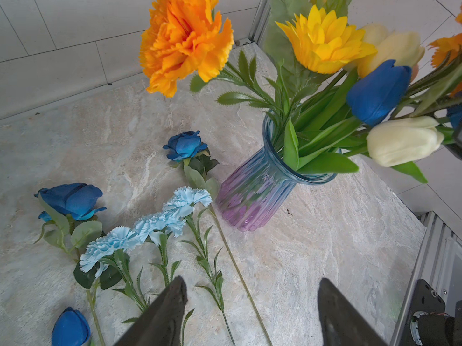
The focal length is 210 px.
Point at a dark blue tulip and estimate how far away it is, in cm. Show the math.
Position in the image: (378, 92)
Edges: (365, 76), (396, 104)
Apparent span = sqrt((396 - 365)**2 + (104 - 76)**2) = 42 px
Physical span ~ 2.9 cm
Depth = focal length * physical span / apparent span = 210 * 2.9 / 42 = 14.5 cm
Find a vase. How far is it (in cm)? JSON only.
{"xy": [253, 193], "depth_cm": 30.4}
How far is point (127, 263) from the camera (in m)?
0.29
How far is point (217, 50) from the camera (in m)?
0.11
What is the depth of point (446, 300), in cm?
47.5
